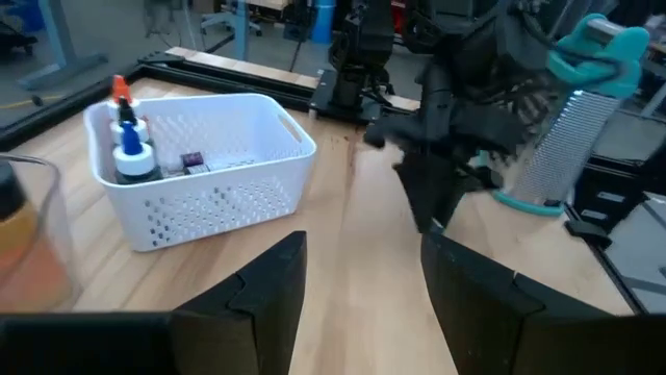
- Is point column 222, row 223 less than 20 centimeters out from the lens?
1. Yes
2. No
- 2. No
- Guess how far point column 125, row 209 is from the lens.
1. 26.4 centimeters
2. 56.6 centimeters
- 1. 26.4 centimeters
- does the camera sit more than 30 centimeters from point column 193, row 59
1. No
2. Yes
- 2. Yes
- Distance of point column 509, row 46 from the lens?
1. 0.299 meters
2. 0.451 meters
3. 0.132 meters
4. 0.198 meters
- 1. 0.299 meters
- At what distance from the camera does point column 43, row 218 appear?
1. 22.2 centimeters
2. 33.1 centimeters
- 1. 22.2 centimeters
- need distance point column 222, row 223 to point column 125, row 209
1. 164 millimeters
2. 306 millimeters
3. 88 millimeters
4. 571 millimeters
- 3. 88 millimeters
